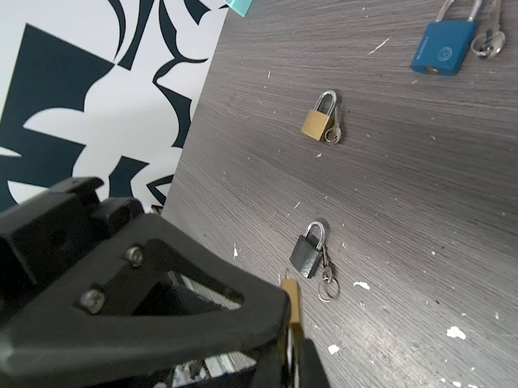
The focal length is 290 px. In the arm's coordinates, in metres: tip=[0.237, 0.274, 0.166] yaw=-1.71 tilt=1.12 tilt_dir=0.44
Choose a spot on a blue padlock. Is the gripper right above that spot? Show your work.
Blue padlock: at (448, 36)
Going straight down, the gripper lands at: (463, 332)
Gap right in the picture ≈ 0.039 m (measured in the arm's xy plane; from this camera angle, the point appears left of the landing spot)
Gap up in the picture ≈ 0.194 m
Picture right, in the arm's axes = (cos(yaw), sin(yaw)) = (cos(-1.71), sin(-1.71)) = (-0.139, -0.990)
Picture up, in the arm's axes = (-sin(yaw), cos(yaw)) = (0.990, -0.139)
Move = gap right × picture right + gap up × picture up = 0.039 × (-0.139, -0.990) + 0.194 × (0.990, -0.139) = (0.187, -0.066) m
Target = tip + move = (0.237, 0.274) + (0.187, -0.066) = (0.424, 0.208) m
Distance to move = √(0.187² + (-0.066)²) = 0.198 m
Lined up (within 0.02 m)? 0.198 ≥ 0.02, so no
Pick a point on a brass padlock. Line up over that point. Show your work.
Brass padlock: at (318, 121)
Going straight down, the gripper lands at: (463, 332)
Gap right in the picture ≈ -0.099 m
Gap up in the picture ≈ 0.195 m
Picture right, in the arm's axes = (cos(yaw), sin(yaw)) = (cos(-1.71), sin(-1.71)) = (-0.139, -0.990)
Picture up, in the arm's axes = (-sin(yaw), cos(yaw)) = (0.990, -0.139)
Move = gap right × picture right + gap up × picture up = -0.099 × (-0.139, -0.990) + 0.195 × (0.990, -0.139) = (0.207, 0.071) m
Target = tip + move = (0.237, 0.274) + (0.207, 0.071) = (0.444, 0.345) m
Distance to move = √(0.207² + 0.071²) = 0.219 m
Already lined up (within 0.02 m)? 0.219 ≥ 0.02, so no
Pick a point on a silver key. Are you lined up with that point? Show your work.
Silver key: at (488, 43)
Going straight down, the gripper lands at: (463, 332)
Gap right in the picture ≈ 0.060 m
Gap up in the picture ≈ 0.180 m
Picture right, in the arm's axes = (cos(yaw), sin(yaw)) = (cos(-1.71), sin(-1.71)) = (-0.139, -0.990)
Picture up, in the arm's axes = (-sin(yaw), cos(yaw)) = (0.990, -0.139)
Move = gap right × picture right + gap up × picture up = 0.060 × (-0.139, -0.990) + 0.180 × (0.990, -0.139) = (0.170, -0.084) m
Target = tip + move = (0.237, 0.274) + (0.170, -0.084) = (0.407, 0.190) m
Distance to move = √(0.170² + (-0.084)²) = 0.190 m
Lined up (within 0.02 m)? 0.190 ≥ 0.02, so no
